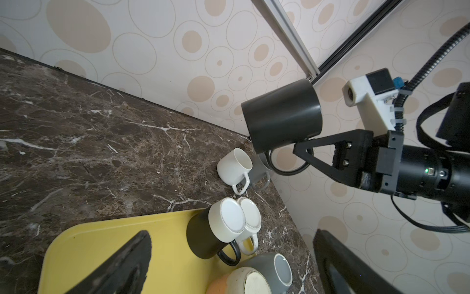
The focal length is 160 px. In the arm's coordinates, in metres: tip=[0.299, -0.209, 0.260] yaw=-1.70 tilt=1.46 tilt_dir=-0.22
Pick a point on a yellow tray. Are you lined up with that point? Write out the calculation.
Yellow tray: pixel (178, 273)
Where the gripper would land if lowered vertically: below the image
Error right in the image ~ 0.086 m
Error up in the image ~ 0.075 m
Image right, in the arm's axes = (cos(yaw), sin(yaw)) = (cos(-1.70), sin(-1.70)) = (-0.129, -0.992)
Image up, in the arm's axes = (-sin(yaw), cos(yaw)) = (0.992, -0.129)
Move = error right * image right + error up * image up = 0.086 * (-0.129, -0.992) + 0.075 * (0.992, -0.129) = (0.063, -0.095) m
New position = tip + move = (0.299, -0.209) + (0.063, -0.095) = (0.362, -0.304) m
Distance to move = sqrt(0.063**2 + (-0.095)**2) = 0.114 m
Lined up (within 0.02 m)? 0.114 >= 0.02, so no
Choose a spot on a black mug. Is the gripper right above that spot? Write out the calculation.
Black mug: pixel (214, 228)
Where the gripper would land if lowered vertically: below the image
Error right in the image ~ 0.100 m
Error up in the image ~ 0.122 m
Image right, in the arm's axes = (cos(yaw), sin(yaw)) = (cos(-1.70), sin(-1.70)) = (-0.129, -0.992)
Image up, in the arm's axes = (-sin(yaw), cos(yaw)) = (0.992, -0.129)
Move = error right * image right + error up * image up = 0.100 * (-0.129, -0.992) + 0.122 * (0.992, -0.129) = (0.108, -0.115) m
New position = tip + move = (0.299, -0.209) + (0.108, -0.115) = (0.407, -0.324) m
Distance to move = sqrt(0.108**2 + (-0.115)**2) = 0.158 m
Lined up (within 0.02 m)? 0.158 >= 0.02, so no
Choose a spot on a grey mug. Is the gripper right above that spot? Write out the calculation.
Grey mug: pixel (270, 263)
Where the gripper would land if lowered vertically: below the image
Error right in the image ~ 0.227 m
Error up in the image ~ 0.094 m
Image right, in the arm's axes = (cos(yaw), sin(yaw)) = (cos(-1.70), sin(-1.70)) = (-0.129, -0.992)
Image up, in the arm's axes = (-sin(yaw), cos(yaw)) = (0.992, -0.129)
Move = error right * image right + error up * image up = 0.227 * (-0.129, -0.992) + 0.094 * (0.992, -0.129) = (0.064, -0.237) m
New position = tip + move = (0.299, -0.209) + (0.064, -0.237) = (0.363, -0.446) m
Distance to move = sqrt(0.064**2 + (-0.237)**2) = 0.245 m
Lined up (within 0.02 m)? 0.245 >= 0.02, so no
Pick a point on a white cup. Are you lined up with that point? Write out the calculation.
White cup: pixel (234, 165)
Where the gripper would land if lowered vertically: below the image
Error right in the image ~ 0.157 m
Error up in the image ~ 0.332 m
Image right, in the arm's axes = (cos(yaw), sin(yaw)) = (cos(-1.70), sin(-1.70)) = (-0.129, -0.992)
Image up, in the arm's axes = (-sin(yaw), cos(yaw)) = (0.992, -0.129)
Move = error right * image right + error up * image up = 0.157 * (-0.129, -0.992) + 0.332 * (0.992, -0.129) = (0.309, -0.199) m
New position = tip + move = (0.299, -0.209) + (0.309, -0.199) = (0.608, -0.408) m
Distance to move = sqrt(0.309**2 + (-0.199)**2) = 0.368 m
Lined up (within 0.02 m)? 0.368 >= 0.02, so no
